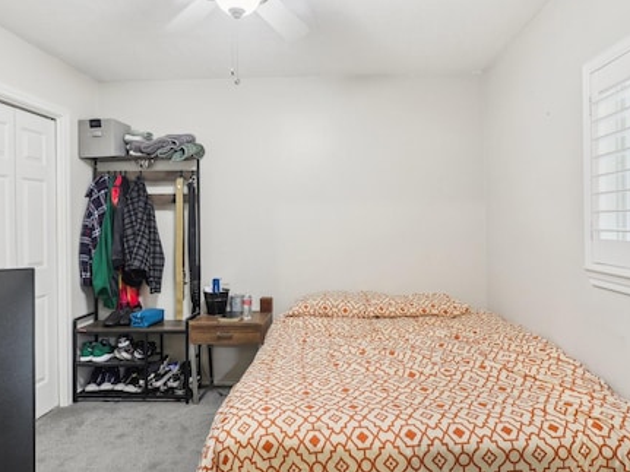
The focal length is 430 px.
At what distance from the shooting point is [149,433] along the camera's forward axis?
8.60 ft

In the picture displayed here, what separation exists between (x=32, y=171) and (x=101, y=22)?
3.57 feet

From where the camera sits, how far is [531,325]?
253 cm

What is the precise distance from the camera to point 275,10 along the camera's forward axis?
6.44 feet

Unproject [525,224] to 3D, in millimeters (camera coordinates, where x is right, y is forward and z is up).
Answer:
(1290, 2591, 74)

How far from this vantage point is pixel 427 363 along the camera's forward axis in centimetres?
199

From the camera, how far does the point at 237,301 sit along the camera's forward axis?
10.6 ft

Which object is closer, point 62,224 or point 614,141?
point 614,141

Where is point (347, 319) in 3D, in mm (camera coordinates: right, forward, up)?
(215, 2848, -553)

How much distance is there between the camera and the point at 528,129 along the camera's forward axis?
8.20 ft

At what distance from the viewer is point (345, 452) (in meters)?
1.37

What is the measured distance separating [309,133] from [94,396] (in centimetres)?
252

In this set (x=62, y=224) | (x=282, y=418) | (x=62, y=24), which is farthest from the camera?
(x=62, y=224)

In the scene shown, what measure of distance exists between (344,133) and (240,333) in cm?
171

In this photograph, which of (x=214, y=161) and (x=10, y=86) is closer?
(x=10, y=86)

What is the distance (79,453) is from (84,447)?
0.22 ft

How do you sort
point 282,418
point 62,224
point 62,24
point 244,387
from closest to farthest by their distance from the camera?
point 282,418, point 244,387, point 62,24, point 62,224

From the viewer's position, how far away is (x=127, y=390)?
123 inches

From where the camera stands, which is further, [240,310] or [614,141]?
[240,310]

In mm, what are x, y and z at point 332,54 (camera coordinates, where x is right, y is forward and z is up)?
(121, 2887, 1243)

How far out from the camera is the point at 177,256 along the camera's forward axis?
327 centimetres

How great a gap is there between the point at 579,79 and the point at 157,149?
2.71 m

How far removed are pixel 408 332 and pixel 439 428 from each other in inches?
44.2
